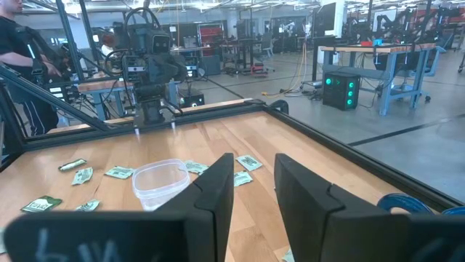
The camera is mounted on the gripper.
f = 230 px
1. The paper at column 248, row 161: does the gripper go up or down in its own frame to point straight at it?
Down
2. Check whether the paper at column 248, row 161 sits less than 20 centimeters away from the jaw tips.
No
